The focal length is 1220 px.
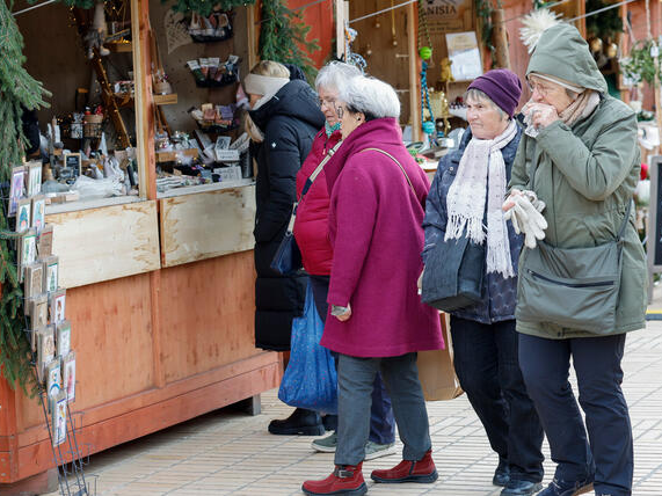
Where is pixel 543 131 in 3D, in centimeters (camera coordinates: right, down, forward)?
(77, -42, 442)

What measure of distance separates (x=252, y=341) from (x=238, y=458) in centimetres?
107

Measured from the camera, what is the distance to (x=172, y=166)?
6962 millimetres

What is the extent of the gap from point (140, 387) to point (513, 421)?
6.69ft

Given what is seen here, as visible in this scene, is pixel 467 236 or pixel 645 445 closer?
pixel 467 236

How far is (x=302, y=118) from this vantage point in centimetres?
638

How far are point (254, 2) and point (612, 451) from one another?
3486 millimetres

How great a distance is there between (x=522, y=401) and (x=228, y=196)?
2410 millimetres

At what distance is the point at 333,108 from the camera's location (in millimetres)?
5582

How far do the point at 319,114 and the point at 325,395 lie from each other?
1.54 metres

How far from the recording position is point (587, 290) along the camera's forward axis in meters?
4.35

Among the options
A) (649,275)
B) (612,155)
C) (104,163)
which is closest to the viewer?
(612,155)

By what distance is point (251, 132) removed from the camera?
6.45 m

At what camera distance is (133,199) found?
614 cm

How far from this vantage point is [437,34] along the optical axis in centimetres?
1050

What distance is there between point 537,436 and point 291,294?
171 cm

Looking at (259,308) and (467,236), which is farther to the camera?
(259,308)

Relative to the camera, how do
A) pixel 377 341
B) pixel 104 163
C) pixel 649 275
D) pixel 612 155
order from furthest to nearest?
pixel 649 275
pixel 104 163
pixel 377 341
pixel 612 155

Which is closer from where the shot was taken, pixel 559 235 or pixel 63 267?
pixel 559 235

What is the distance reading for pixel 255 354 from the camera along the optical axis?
23.2 feet

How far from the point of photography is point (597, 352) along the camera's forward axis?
14.6 feet

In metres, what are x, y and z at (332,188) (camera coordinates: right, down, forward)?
(0.01, -0.27, 5.42)

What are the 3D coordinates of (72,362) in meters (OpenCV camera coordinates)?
(-1.09, 0.48, 5.16)
